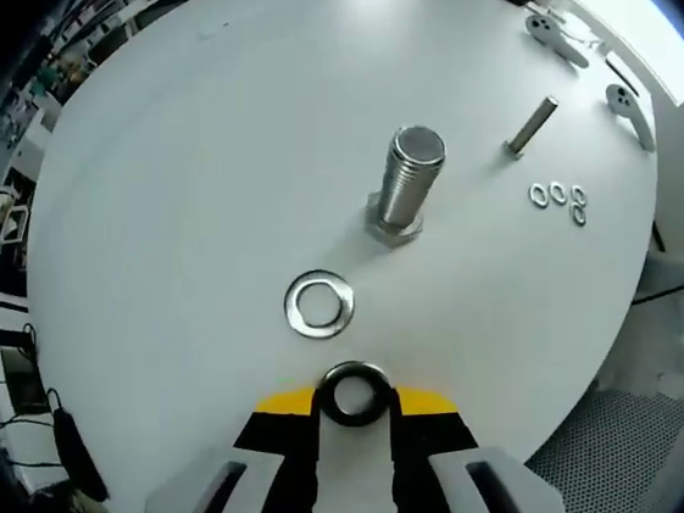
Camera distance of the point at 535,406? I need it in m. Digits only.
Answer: 0.110
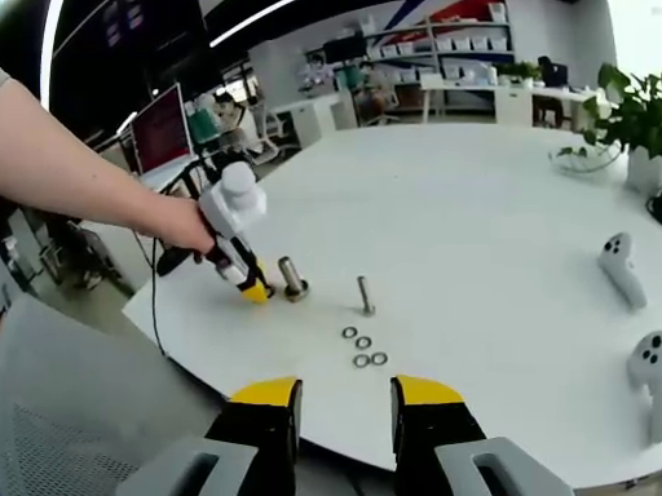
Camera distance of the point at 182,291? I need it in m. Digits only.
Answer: 0.491
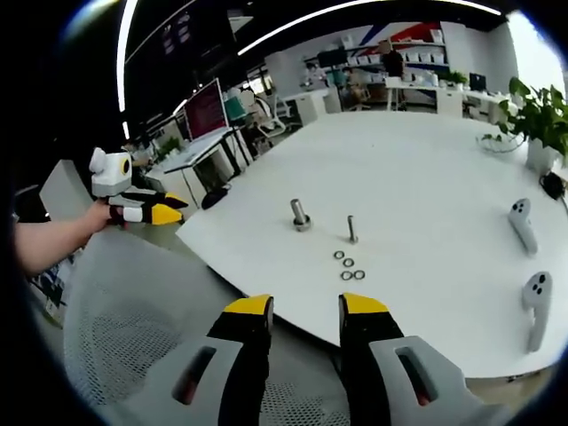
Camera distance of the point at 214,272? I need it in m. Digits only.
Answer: 0.374
